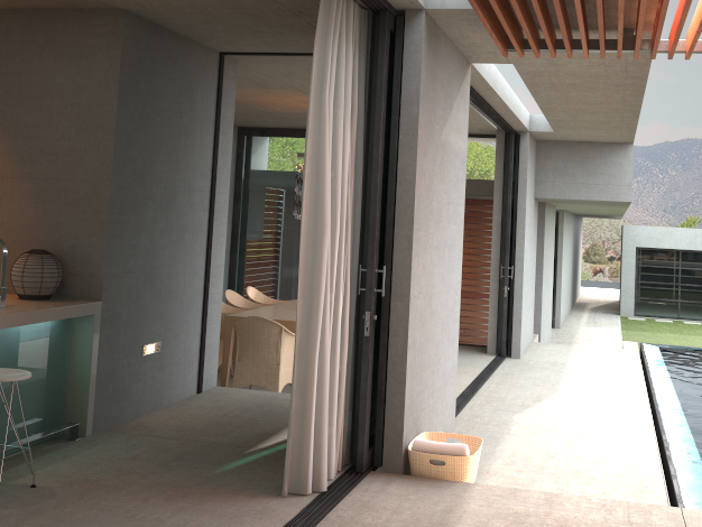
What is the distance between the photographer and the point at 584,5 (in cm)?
568

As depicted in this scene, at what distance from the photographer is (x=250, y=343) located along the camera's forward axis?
985 centimetres

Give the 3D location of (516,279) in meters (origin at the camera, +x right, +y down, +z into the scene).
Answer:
(2.38, 0.23, 14.40)

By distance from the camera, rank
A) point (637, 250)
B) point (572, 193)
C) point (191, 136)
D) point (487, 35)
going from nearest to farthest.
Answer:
point (487, 35) → point (191, 136) → point (572, 193) → point (637, 250)

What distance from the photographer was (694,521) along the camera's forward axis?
5.75 metres

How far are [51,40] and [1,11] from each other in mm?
477

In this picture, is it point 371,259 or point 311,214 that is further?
point 371,259

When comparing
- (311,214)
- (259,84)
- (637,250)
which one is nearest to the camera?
(311,214)

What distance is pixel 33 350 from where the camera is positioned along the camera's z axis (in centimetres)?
649

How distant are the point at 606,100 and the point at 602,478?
4267 millimetres

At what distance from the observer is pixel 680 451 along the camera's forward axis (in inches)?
354

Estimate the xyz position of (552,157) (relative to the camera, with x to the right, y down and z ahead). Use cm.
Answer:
(320, -167, 1560)

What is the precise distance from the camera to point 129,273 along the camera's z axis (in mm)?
7302

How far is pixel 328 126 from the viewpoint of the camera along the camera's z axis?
226 inches

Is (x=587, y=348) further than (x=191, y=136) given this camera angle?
Yes

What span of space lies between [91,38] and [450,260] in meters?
3.20

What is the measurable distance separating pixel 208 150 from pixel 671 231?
24.3 metres

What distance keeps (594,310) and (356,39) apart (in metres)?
27.4

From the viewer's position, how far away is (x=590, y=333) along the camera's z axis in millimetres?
24508

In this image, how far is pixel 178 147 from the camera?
7921mm

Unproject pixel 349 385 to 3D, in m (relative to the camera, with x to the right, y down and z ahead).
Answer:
(-0.01, 0.76, 6.43)

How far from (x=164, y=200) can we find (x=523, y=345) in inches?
327

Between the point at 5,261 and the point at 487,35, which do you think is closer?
the point at 5,261
